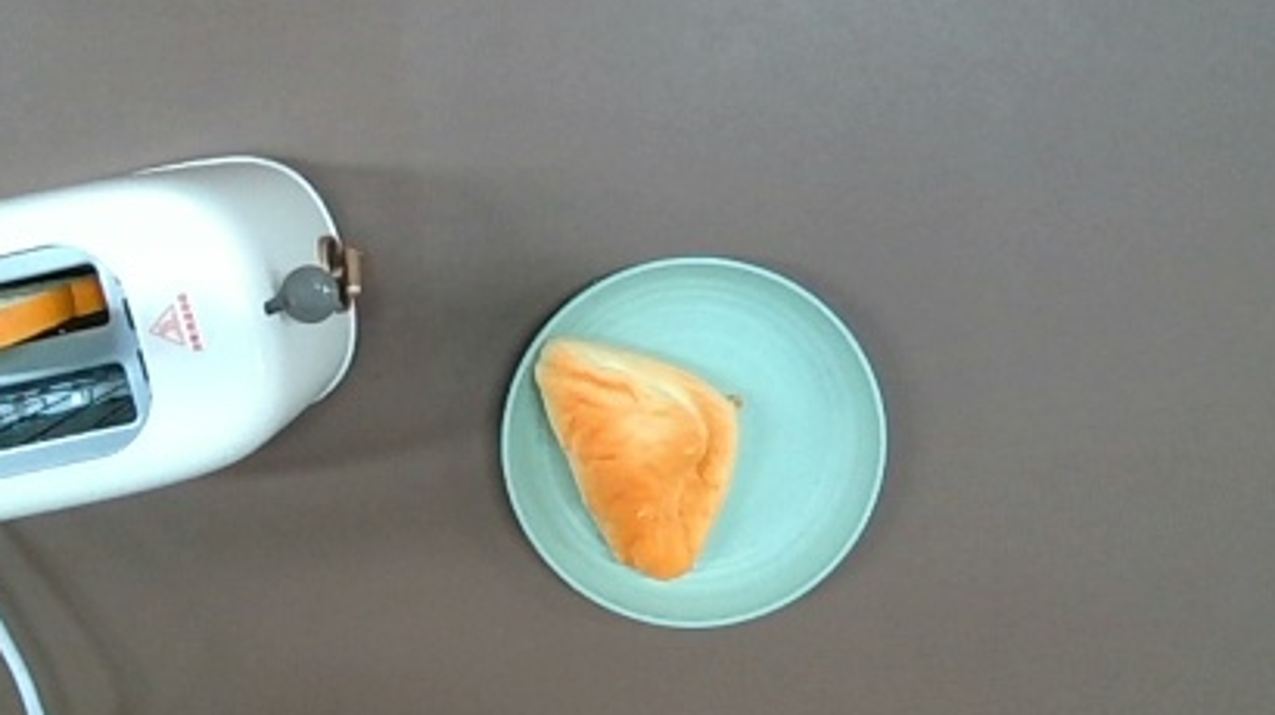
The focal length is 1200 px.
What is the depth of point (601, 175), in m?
0.63
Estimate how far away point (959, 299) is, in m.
0.63
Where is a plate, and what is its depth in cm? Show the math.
Position in the image: (729, 321)
Endpoints: (502, 442), (887, 442)
Size in pixels = 887 - 502 = 385 px
True size ≈ 20.3 cm
Depth = focal length * true size / size in pixels = 1200 * 20.3 / 385 = 63.3 cm
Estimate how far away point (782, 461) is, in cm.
64.4
